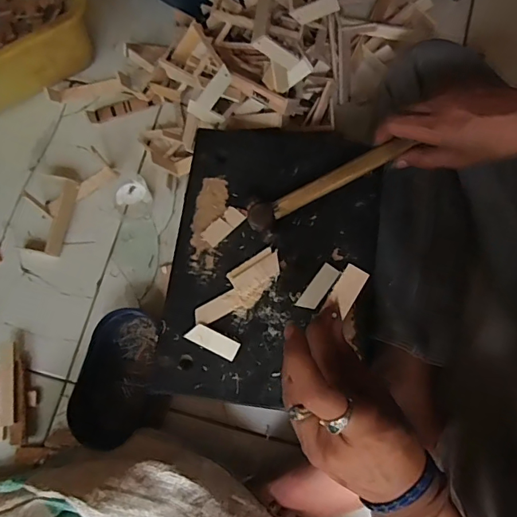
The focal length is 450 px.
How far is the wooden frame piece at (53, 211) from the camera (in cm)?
60.3
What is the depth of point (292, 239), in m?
0.442
